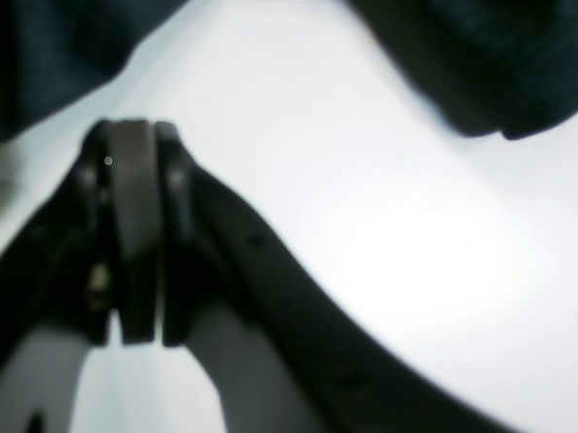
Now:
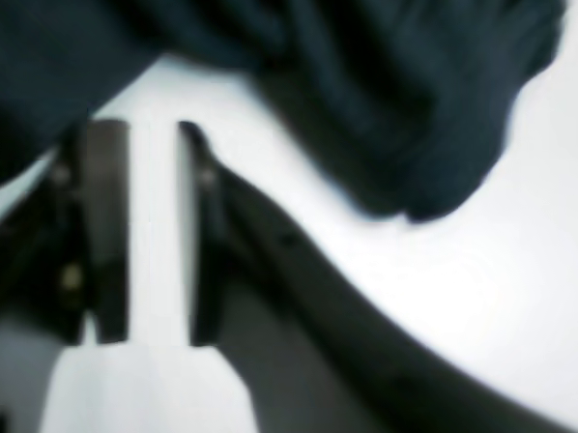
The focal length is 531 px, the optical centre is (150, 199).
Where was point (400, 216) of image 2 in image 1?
[495, 135]
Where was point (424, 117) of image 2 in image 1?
[540, 14]
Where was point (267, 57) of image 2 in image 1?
out of view
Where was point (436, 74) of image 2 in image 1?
out of view
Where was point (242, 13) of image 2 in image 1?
out of view
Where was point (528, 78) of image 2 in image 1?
out of view
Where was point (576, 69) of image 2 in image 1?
out of view
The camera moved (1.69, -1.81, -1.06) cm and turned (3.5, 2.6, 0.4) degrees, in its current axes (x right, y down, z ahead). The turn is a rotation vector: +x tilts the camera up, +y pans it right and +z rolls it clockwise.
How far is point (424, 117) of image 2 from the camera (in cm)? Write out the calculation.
Same point in image 1: (540, 14)
Lens distortion: small
With the camera's turn undone = (540, 14) rotated by (-3.5, -2.6, -0.4) degrees = (496, 52)
Disparity in x = 496 - 424 = 72 px
Pixels from centre = 496 - 150 = 346 px
Depth = (focal length · move right - pixels from centre · move ahead) / disparity = (531 · 1.69 - 346 · (-1.06)) / 72 = (897.39 - (-366.76)) / 72 = 1264.15 / 72 = 17.6 cm
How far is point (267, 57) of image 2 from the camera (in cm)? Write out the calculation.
Same point in image 1: out of view, so can't triangulate
Estimated depth ≈ 17.7 cm
